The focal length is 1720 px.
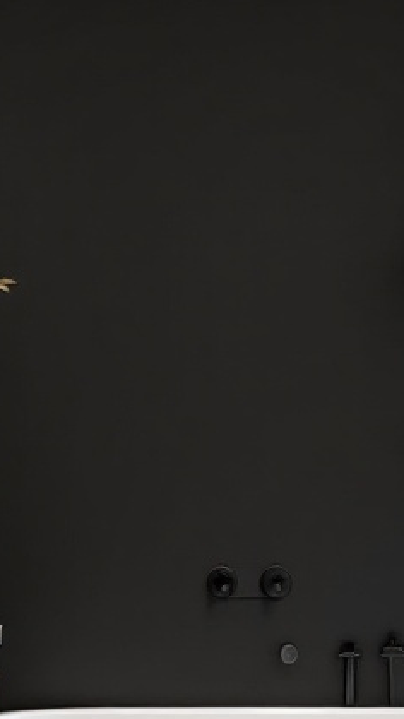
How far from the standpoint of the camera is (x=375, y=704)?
4.74 meters

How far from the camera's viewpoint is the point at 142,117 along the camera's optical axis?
15.6ft

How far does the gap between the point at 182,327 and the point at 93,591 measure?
764mm

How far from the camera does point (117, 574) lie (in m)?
4.72

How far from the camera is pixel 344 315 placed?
4768mm

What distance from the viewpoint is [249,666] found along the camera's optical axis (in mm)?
4730

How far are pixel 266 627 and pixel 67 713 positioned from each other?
0.59 metres

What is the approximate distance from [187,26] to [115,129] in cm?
35

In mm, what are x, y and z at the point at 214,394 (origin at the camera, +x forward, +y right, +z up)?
(4752, 35, -97)

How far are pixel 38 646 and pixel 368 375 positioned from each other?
46.2 inches

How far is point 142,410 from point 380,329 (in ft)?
2.28

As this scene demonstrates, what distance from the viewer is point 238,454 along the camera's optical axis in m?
4.75

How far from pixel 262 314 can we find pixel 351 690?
1.06 metres

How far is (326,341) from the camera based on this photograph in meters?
4.76

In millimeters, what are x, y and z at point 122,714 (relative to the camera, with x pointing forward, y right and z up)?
(4611, -213, -951)

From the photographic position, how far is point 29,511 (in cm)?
472

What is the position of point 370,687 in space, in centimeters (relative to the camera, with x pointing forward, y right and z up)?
(474, 46, -90)

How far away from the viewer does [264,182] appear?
477 centimetres
